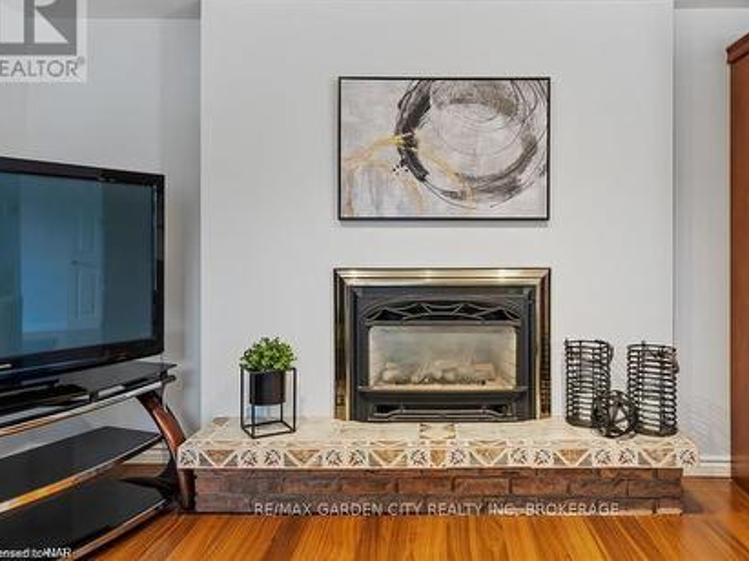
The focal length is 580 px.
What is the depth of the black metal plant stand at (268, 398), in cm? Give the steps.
Edges: (268, 370), (268, 437)
Physical size ≈ 31.3 cm
Size in the image = 437 - 370 = 67 px
Distance from the camera = focal length * physical size / size in the image = 580 * 31.3 / 67 = 271.0 cm
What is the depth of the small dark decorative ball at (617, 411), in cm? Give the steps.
Edges: (615, 389), (615, 438)
Physical size ≈ 21.7 cm
Size in the image = 438 - 389 = 49 px
Distance from the camera = focal length * physical size / size in the image = 580 * 21.7 / 49 = 256.9 cm
